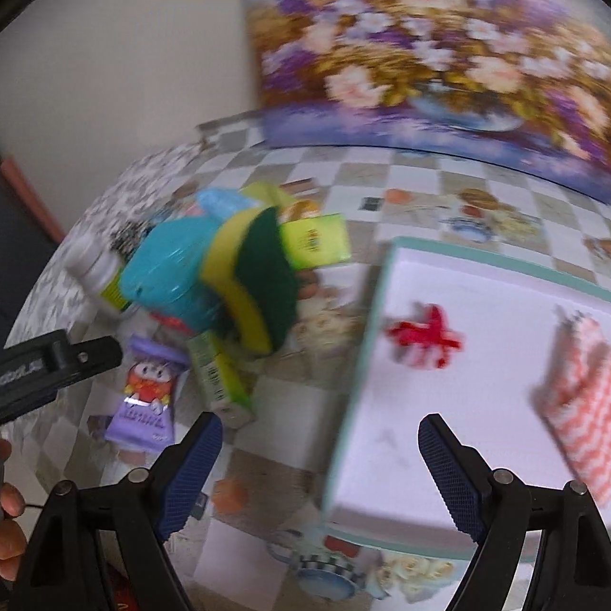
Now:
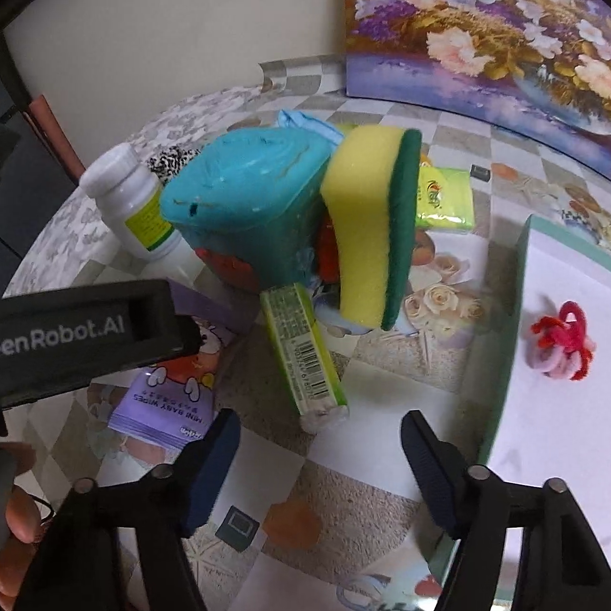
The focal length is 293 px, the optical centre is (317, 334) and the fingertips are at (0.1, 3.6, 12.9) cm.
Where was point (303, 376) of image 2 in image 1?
[210, 388]
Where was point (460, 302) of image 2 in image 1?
[338, 322]
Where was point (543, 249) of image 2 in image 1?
[418, 261]
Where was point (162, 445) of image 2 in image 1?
[144, 449]
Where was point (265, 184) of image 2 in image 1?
[178, 270]
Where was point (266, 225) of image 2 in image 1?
[181, 298]
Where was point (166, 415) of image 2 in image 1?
[142, 426]
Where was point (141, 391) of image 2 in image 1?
[123, 412]
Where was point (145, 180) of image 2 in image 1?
[109, 259]
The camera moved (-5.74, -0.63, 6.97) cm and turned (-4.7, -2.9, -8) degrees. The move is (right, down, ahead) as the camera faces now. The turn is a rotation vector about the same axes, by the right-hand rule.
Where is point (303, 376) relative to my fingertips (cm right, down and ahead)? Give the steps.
Same point in image 1: (210, 388)
Lens distortion: too large to triangulate
Depth by eye: about 11.5 cm
Right of the camera = (x - centre x) * depth / focal length = (303 - 317) * 11.5 / 293 = -0.5 cm
Down from the camera = (y - centre y) * depth / focal length = (376 - 334) * 11.5 / 293 = 1.6 cm
Offset = (right, down, depth) - fingertips = (-0.5, 1.6, 11.5) - (0.1, 3.6, 12.9) = (-0.6, -2.0, -1.4) cm
Between the fingers? no
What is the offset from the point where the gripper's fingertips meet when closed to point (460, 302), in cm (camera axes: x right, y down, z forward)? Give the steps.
Same point in image 1: (338, 322)
Lens distortion: too large to triangulate
Depth by eye: about 16.8 cm
Right of the camera: about 9.0 cm
Down from the camera: about -2.1 cm
Offset = (right, down, depth) - fingertips = (9.0, -2.1, 16.8) - (0.1, 3.6, 12.9) = (8.9, -5.7, 3.9) cm
Between the fingers? no
